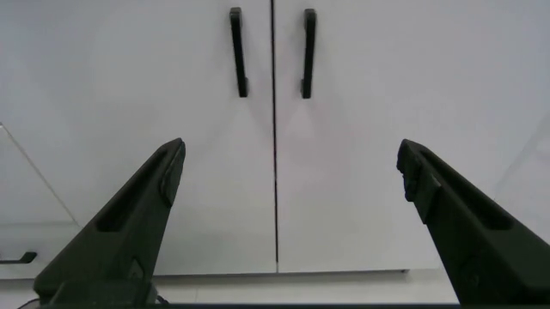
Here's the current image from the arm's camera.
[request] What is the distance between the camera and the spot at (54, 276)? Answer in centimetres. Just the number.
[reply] 6
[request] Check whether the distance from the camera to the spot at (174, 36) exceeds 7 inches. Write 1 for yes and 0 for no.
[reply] 1
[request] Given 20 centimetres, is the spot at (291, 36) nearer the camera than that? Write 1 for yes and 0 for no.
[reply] 0
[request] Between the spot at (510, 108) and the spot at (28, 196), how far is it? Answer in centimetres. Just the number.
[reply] 81
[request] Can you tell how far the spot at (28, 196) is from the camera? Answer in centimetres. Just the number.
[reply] 50
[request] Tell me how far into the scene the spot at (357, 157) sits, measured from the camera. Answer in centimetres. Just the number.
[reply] 45
